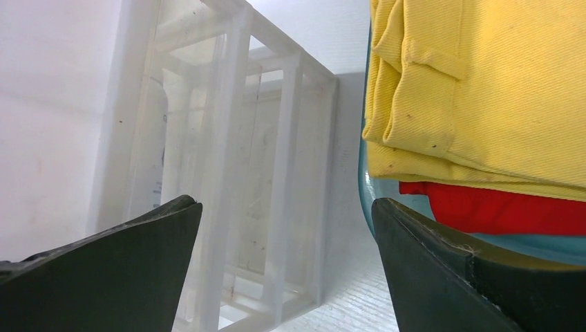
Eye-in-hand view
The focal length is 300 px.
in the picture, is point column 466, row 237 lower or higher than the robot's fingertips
lower
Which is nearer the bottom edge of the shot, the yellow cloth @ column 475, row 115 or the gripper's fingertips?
the gripper's fingertips
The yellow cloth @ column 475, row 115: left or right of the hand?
right
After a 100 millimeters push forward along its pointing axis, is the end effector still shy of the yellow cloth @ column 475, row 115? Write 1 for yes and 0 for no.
0
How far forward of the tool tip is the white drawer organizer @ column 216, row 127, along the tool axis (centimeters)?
7.3
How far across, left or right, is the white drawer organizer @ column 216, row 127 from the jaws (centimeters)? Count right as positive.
-4.8
